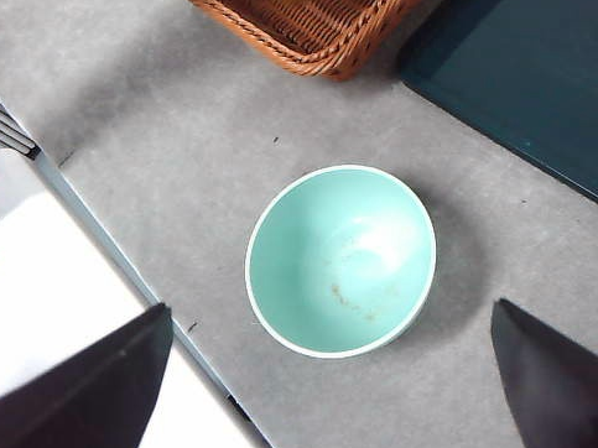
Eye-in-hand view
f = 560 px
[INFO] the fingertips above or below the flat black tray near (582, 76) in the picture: below
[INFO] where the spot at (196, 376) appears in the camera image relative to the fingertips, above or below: below
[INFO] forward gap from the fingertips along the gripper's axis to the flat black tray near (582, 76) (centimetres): 28.6
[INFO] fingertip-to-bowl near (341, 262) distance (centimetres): 26.9
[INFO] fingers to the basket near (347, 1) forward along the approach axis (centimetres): 40.2
